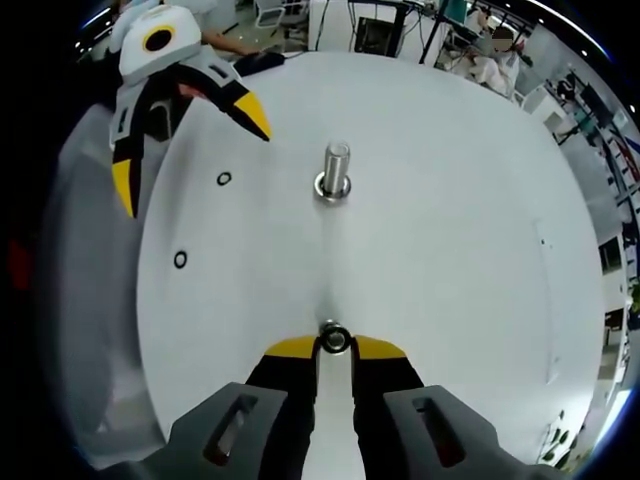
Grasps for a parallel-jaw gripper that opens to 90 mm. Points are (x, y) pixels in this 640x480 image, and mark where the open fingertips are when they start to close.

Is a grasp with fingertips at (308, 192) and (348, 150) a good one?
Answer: Yes

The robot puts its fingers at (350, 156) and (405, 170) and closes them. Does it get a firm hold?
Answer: No

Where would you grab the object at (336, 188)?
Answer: [[310, 171], [357, 178]]

